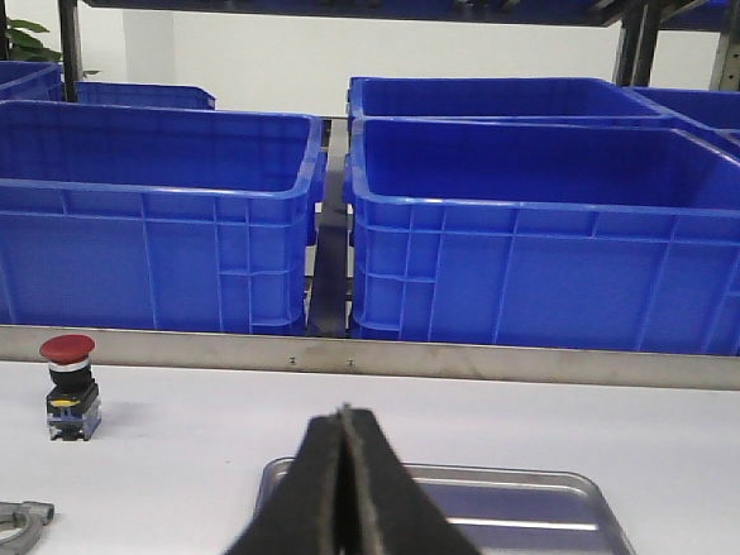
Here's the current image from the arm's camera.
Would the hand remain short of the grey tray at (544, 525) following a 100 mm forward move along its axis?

yes

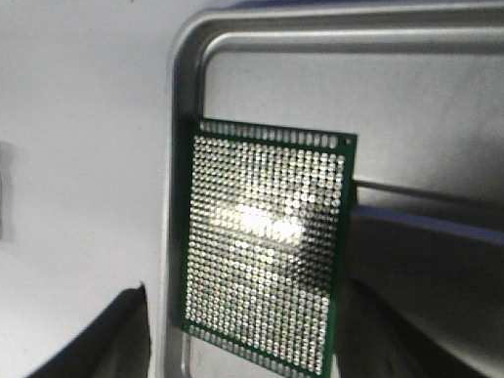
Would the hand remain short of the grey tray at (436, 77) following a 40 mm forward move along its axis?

no

